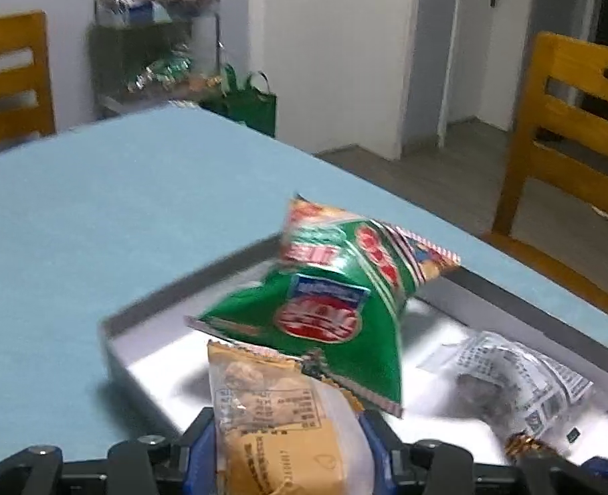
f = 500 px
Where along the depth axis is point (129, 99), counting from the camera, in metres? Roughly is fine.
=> About 1.33 metres
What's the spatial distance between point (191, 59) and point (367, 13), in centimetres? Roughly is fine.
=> About 111 centimetres
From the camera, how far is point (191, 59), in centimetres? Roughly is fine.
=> About 140 centimetres
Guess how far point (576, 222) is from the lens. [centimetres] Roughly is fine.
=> About 213 centimetres
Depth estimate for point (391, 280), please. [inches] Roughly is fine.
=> About 9 inches
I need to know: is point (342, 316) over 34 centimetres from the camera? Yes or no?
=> No
